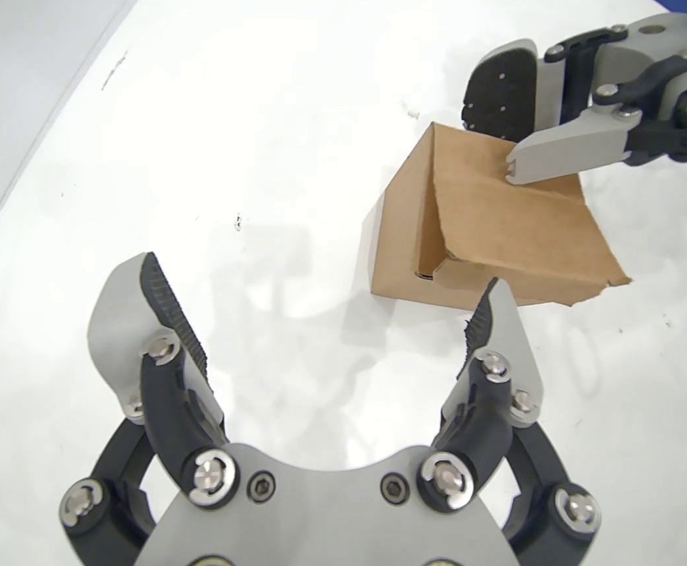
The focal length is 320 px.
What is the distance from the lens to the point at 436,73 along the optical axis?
0.250 meters

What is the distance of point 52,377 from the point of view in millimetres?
177

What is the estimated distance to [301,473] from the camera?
62mm

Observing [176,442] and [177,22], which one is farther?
[177,22]

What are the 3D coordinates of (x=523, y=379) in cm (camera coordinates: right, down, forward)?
(4.7, 2.5, 8.5)

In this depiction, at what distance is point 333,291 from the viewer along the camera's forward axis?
214mm

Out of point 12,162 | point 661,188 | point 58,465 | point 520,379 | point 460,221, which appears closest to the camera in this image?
point 520,379

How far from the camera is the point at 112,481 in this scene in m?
0.071

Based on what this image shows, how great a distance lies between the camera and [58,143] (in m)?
0.193

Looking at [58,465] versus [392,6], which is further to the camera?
[392,6]

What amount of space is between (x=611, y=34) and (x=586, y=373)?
0.221 metres

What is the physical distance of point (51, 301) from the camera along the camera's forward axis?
0.597 ft

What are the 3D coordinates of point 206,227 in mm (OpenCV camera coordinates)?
(-92, -37, 204)

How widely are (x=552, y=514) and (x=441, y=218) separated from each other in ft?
0.323

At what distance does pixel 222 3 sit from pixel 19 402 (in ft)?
1.042

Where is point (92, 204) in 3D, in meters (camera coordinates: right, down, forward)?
(-0.167, -0.052, 0.193)

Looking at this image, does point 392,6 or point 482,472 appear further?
point 392,6

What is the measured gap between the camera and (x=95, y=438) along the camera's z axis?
17.8 cm

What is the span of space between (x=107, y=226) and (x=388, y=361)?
0.208 meters

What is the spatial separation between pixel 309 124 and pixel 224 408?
204 mm

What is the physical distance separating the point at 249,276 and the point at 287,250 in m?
0.031

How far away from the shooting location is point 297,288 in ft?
0.690

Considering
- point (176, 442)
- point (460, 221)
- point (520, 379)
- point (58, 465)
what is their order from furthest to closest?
1. point (58, 465)
2. point (460, 221)
3. point (520, 379)
4. point (176, 442)
